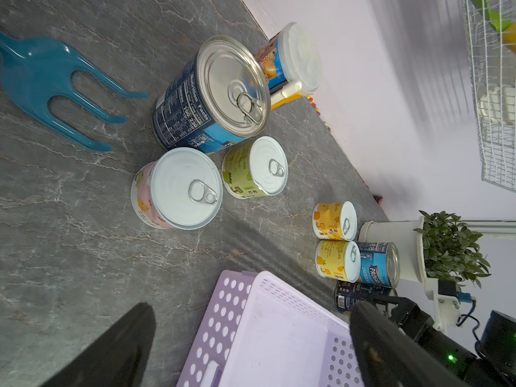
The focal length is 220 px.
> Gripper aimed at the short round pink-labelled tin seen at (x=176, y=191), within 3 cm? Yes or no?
No.
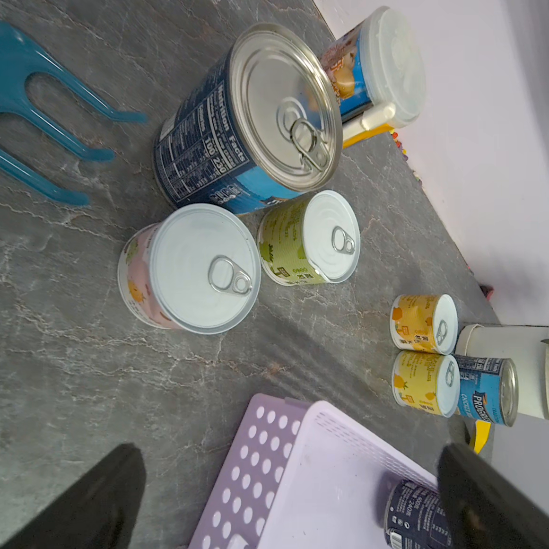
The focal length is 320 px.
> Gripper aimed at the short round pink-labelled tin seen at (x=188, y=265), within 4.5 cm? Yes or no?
No.
